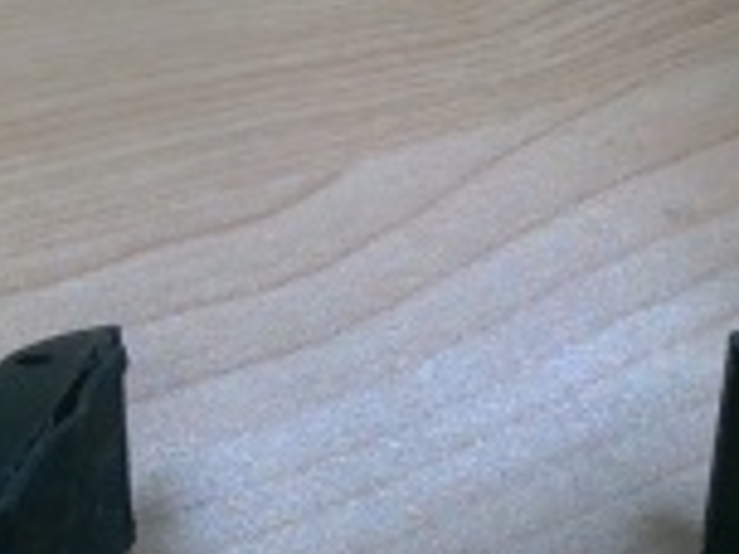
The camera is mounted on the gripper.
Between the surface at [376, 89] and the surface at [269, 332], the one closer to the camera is the surface at [269, 332].
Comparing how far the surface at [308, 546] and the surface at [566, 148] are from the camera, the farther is the surface at [566, 148].
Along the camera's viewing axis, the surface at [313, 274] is 5 inches out.
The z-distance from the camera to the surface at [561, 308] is 5 inches.
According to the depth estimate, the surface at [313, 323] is 5 inches from the camera.
